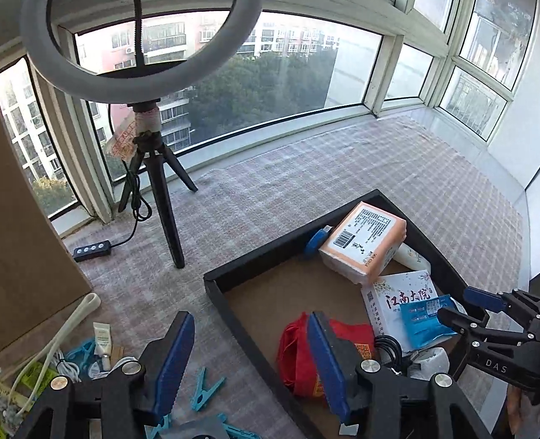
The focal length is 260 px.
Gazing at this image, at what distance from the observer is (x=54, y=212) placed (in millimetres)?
339

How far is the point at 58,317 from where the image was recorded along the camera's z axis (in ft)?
0.838

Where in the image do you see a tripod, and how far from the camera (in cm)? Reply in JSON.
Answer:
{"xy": [160, 185], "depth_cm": 29.8}

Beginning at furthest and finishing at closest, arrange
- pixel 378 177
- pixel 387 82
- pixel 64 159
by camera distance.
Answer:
pixel 387 82 > pixel 378 177 > pixel 64 159

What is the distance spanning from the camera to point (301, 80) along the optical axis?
1.900 feet

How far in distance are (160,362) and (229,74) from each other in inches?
19.74

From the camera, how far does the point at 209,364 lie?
26.4cm

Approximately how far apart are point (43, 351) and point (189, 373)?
199mm

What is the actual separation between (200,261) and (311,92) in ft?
1.748

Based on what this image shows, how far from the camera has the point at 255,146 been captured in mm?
565

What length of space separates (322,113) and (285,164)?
11.17 inches

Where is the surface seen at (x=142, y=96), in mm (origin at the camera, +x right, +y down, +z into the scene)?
(-127, -131, 223)

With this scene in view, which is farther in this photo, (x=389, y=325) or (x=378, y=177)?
(x=378, y=177)

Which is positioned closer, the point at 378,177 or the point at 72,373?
the point at 72,373

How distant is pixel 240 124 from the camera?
0.553m

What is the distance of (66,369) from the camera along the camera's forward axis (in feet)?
0.645

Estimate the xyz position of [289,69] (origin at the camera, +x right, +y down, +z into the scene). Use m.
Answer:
(0.049, -0.350, 0.529)

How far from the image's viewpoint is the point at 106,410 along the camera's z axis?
0.046m
